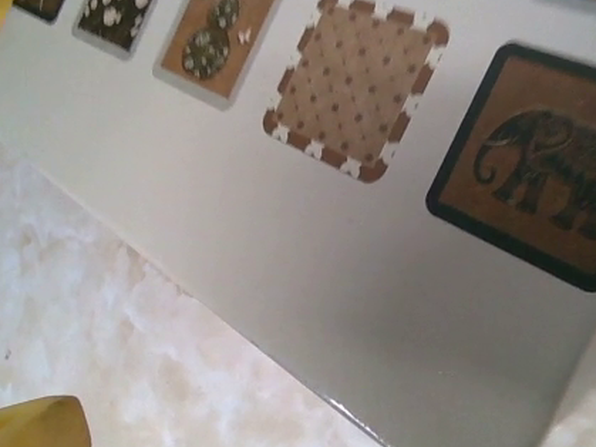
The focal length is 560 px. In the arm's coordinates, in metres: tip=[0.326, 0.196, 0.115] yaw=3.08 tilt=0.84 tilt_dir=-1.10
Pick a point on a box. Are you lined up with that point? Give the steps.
Box: at (401, 349)
Going straight down, the gripper lands at: (414, 412)
Gap right in the image ≈ -0.002 m
Gap up in the image ≈ 0.013 m
Image right, in the arm's axes = (cos(yaw), sin(yaw)) = (cos(3.08), sin(3.08)) = (-0.998, 0.062)
Image up, in the arm's axes = (-sin(yaw), cos(yaw)) = (-0.062, -0.998)
Move = gap right · image right + gap up · image up = -0.002 · (-0.998, 0.062) + 0.013 · (-0.062, -0.998) = (0.001, -0.013) m
Goal = tip + move = (0.326, 0.196) + (0.001, -0.013) = (0.327, 0.183) m
Length of the move = √(0.001² + (-0.013)²) = 0.013 m
Lined up (within 0.02 m)? 0.013 < 0.02, so yes
